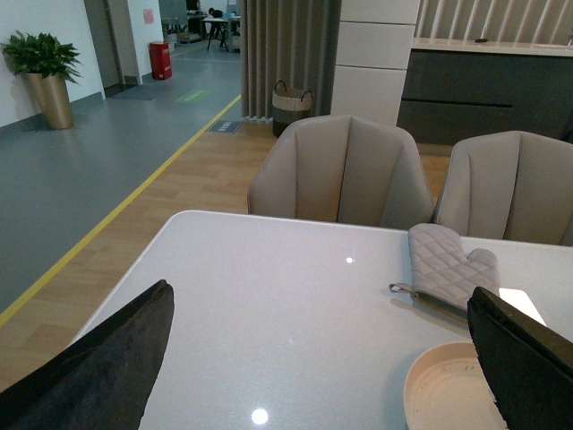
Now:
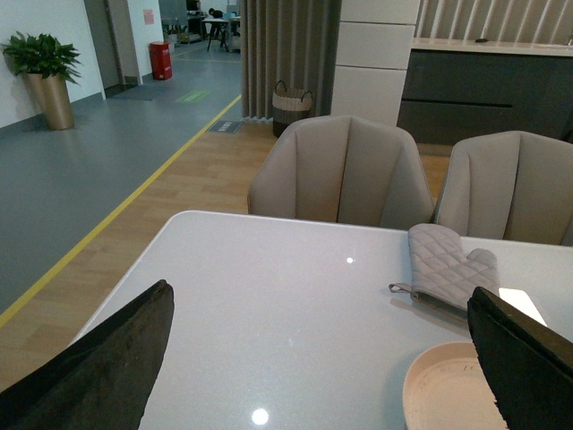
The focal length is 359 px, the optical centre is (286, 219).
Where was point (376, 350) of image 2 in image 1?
[376, 350]
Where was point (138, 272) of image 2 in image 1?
[138, 272]
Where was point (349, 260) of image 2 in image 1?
[349, 260]
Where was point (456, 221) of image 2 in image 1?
[456, 221]
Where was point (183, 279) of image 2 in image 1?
[183, 279]
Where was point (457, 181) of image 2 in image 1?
[457, 181]
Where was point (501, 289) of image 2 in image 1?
[501, 289]
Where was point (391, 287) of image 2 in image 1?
[391, 287]
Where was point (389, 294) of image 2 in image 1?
[389, 294]
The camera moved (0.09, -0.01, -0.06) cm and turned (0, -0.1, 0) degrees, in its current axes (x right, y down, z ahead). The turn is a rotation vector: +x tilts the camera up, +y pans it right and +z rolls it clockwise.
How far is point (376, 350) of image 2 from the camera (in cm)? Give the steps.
Same point in image 1: (376, 350)
Lens distortion: small
Without the rotation = (376, 350) rotated by (0, 0.1, 0) degrees = (377, 350)
Parallax in x = 377 - 376 = 1 px, too small to triangulate
Depth by eye ≈ 49.9 cm
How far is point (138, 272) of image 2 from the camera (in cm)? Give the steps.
Same point in image 1: (138, 272)
Lens distortion: small
Without the rotation = (138, 272) rotated by (0, 0.1, 0) degrees = (139, 272)
Parallax in x = 139 - 138 = 1 px, too small to triangulate
Depth by eye ≈ 64.2 cm
